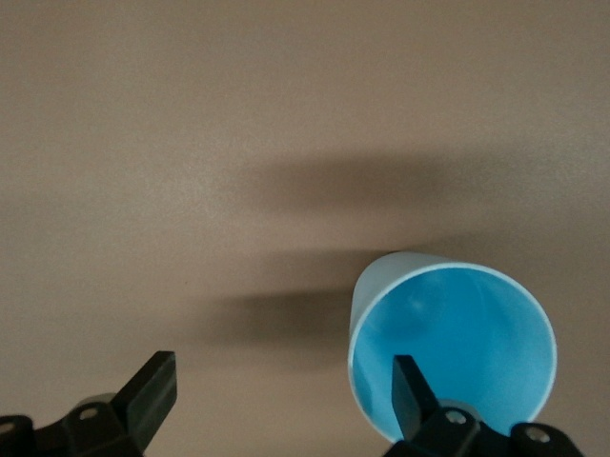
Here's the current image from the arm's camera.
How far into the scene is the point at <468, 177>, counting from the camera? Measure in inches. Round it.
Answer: Depth: 8in.
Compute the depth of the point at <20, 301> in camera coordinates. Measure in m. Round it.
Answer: It's roughly 0.22m from the lens.
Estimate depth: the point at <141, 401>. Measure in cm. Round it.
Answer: 12cm from the camera.
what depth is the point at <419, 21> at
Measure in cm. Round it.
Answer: The camera is 20cm from the point at <419, 21>.
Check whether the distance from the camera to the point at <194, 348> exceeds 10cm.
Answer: yes
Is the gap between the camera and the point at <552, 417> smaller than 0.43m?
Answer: yes
